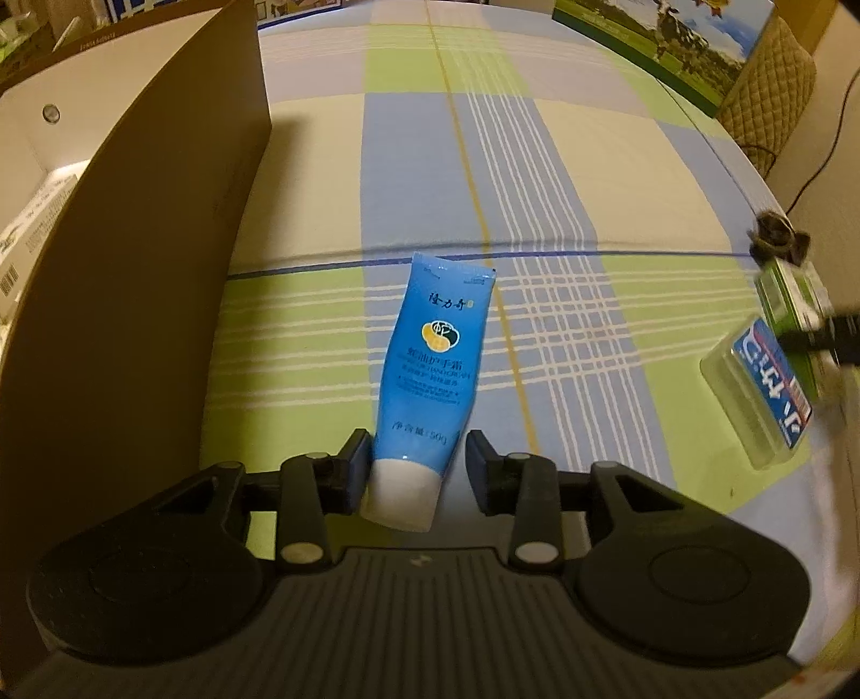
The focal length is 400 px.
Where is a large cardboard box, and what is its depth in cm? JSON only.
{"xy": [134, 242], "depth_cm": 10.2}
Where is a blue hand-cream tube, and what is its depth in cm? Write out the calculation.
Position in the image: (430, 354)
Endpoints: (380, 385), (473, 404)
Size in pixels = sqrt((473 - 380)^2 + (404 - 385)^2) = 95 px
True size ≈ 3.9 cm
Distance = focal length * true size / size in pixels = 400 * 3.9 / 95 = 16.4 cm
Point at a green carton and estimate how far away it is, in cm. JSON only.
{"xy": [671, 48], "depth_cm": 32.0}
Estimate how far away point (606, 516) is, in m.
0.070
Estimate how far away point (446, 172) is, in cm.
23.9
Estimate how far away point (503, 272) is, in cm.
21.0
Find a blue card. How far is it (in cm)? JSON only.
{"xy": [762, 387], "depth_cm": 15.8}
